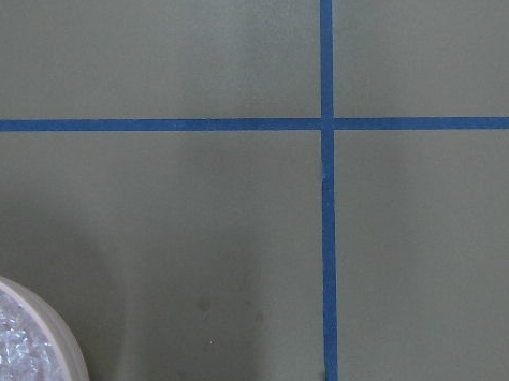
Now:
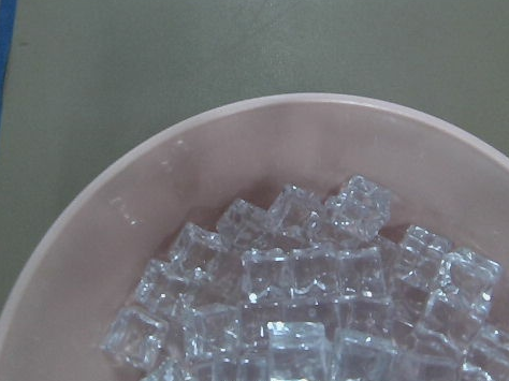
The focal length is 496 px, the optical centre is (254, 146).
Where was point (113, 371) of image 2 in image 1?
out of view
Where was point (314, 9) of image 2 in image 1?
[49, 146]
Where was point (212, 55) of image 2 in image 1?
out of view
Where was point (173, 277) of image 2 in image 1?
out of view
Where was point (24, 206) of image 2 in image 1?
out of view
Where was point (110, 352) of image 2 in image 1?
out of view
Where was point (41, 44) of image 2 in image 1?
out of view
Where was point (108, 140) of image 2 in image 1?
out of view
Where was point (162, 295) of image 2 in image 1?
out of view
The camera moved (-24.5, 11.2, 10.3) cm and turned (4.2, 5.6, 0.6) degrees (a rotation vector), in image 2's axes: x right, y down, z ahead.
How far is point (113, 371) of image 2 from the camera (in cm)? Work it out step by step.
In image 1: out of view, so can't triangulate
Depth ≈ 20.4 cm
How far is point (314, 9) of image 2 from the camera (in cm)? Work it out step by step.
In image 1: (49, 146)
Lens distortion: small
With the camera's turn undone = (49, 146) rotated by (-4.2, -5.6, -0.6) degrees = (-11, 186)
Disparity in x = -11 − 314 = -325 px
Pixels from centre = -11 − 254 = -265 px
Depth = (focal length × move right − pixels from centre × move ahead) ÷ disparity = (496 × (-24.5) − (-265) × 10.3) ÷ (-325) = (-12152 − (-2729.5)) ÷ (-325) = -9422.5 ÷ (-325) = 29.0 cm
